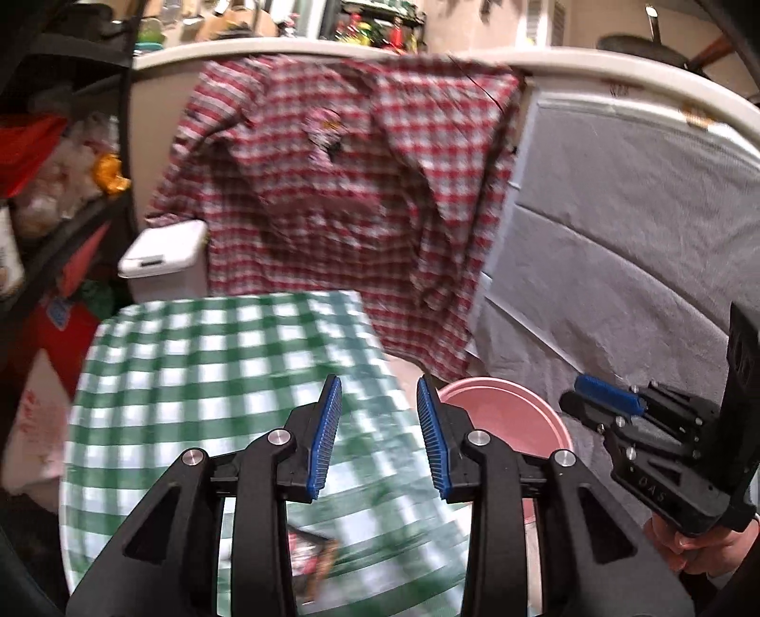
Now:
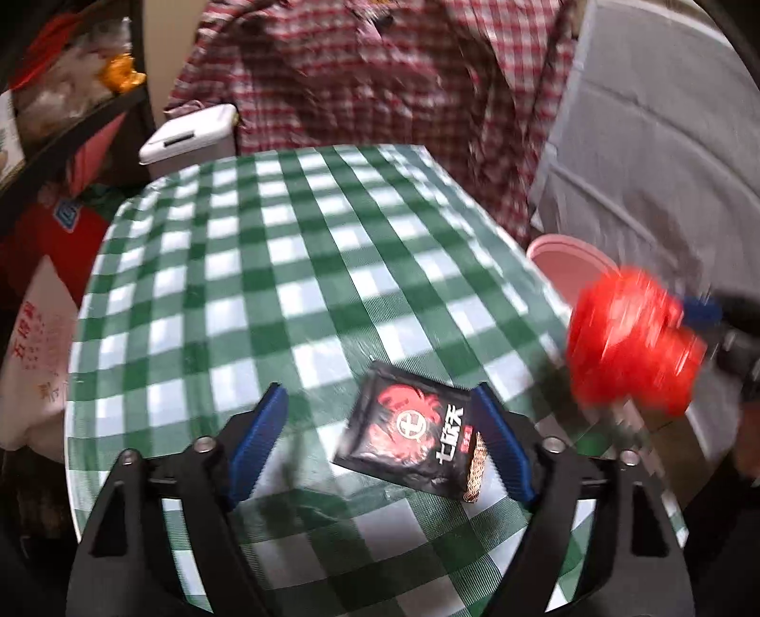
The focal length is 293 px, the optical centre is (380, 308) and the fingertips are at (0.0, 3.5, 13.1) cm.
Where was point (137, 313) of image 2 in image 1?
[111, 433]
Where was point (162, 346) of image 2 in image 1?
[127, 464]
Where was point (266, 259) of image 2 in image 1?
[200, 415]
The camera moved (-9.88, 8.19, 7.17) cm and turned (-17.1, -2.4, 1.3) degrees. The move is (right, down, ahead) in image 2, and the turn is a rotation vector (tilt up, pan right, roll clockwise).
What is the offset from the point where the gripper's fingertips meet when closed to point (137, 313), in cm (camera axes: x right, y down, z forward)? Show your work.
In image 1: (111, 433)
Lens distortion: too large to triangulate
Estimated depth ≈ 18.5 cm
Right of the camera ≈ -20.6 cm
Down from the camera ≈ 0.4 cm
Offset = (right, down, depth) - fingertips = (-20.6, 0.4, 18.5) - (0.0, 3.5, 13.1) = (-20.6, -3.1, 5.4) cm
Between the fingers? no
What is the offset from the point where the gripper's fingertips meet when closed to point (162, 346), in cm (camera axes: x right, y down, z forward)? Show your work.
In image 1: (127, 464)
Lens distortion: too large to triangulate
Estimated depth ≈ 17.3 cm
Right of the camera ≈ -16.4 cm
Down from the camera ≈ 2.8 cm
Offset = (right, down, depth) - fingertips = (-16.4, 2.8, 17.3) - (0.0, 3.5, 13.1) = (-16.4, -0.7, 4.2) cm
Between the fingers? no
